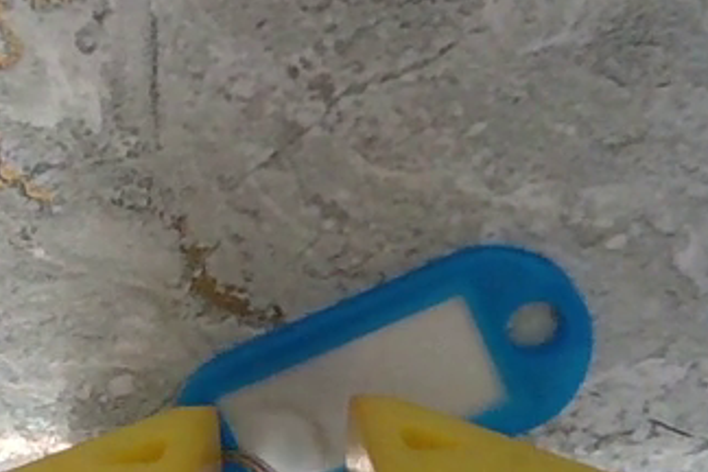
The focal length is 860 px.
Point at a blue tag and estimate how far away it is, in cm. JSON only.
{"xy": [418, 372], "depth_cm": 9.6}
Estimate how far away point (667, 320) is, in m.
0.094
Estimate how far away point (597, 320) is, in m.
0.094
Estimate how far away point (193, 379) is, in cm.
9.5
